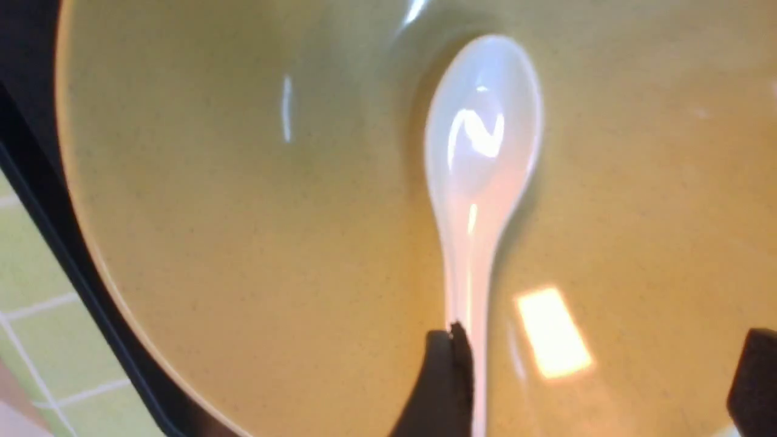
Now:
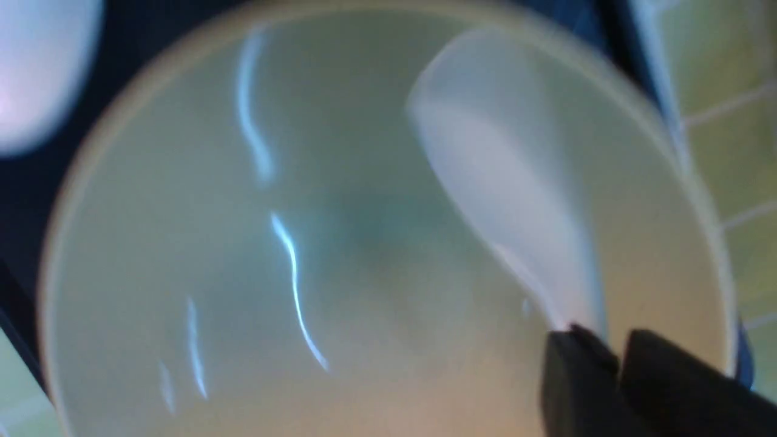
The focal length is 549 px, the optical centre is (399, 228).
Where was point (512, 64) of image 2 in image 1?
out of view
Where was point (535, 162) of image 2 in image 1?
out of view
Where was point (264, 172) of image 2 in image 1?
out of view
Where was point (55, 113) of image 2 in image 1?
out of view
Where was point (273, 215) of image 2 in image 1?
out of view
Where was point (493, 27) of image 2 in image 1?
out of view
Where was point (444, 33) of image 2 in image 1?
out of view
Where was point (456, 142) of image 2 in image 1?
out of view
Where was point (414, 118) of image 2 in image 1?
out of view
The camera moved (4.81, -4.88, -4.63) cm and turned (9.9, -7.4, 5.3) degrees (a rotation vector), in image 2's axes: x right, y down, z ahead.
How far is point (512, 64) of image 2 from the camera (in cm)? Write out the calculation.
Match in image 1: out of view, so can't triangulate
Depth ~ 22.5 cm
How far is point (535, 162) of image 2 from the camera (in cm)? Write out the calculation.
Match in image 1: out of view, so can't triangulate
Depth ~ 23.9 cm
